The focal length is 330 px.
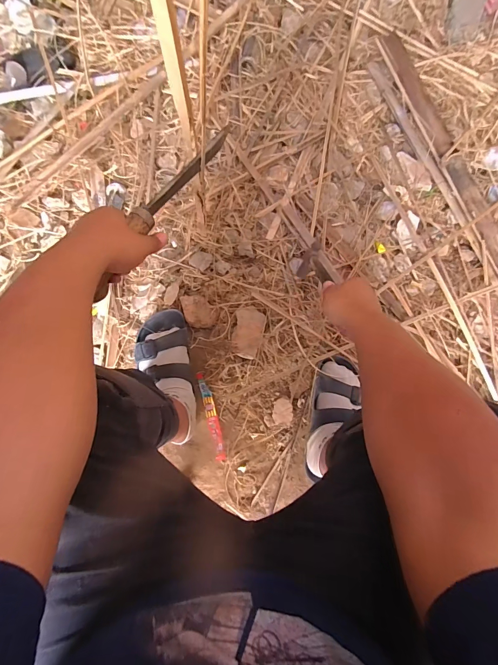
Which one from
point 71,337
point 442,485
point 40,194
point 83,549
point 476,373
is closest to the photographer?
point 442,485

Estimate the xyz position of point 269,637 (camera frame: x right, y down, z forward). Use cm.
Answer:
(1.6, 23.3, 25.3)

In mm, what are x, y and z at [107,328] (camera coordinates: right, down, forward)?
(-289, -7, 674)

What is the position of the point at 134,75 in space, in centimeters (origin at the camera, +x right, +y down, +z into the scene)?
(-23.8, -53.3, 68.5)

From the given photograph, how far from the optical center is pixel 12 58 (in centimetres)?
70.1

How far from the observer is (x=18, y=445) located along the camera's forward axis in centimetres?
20.0

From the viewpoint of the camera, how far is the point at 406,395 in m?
0.28

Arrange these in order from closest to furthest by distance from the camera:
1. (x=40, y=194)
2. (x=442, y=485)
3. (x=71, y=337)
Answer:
(x=442, y=485), (x=71, y=337), (x=40, y=194)

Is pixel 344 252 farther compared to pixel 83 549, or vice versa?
pixel 344 252

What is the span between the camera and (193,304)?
0.69 metres

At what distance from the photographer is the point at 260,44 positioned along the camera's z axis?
28.46 inches

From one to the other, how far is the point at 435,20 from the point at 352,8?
0.630 ft

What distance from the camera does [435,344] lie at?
0.73 m

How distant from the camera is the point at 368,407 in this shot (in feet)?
1.04

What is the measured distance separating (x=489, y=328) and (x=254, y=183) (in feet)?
2.03

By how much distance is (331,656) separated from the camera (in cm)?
24.9

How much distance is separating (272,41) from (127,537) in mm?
947

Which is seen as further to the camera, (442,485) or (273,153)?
(273,153)

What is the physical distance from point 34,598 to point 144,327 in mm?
525

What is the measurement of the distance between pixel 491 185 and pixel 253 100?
0.58 meters

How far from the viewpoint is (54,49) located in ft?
2.23

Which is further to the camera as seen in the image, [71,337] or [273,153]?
[273,153]

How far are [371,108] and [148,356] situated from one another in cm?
73.8
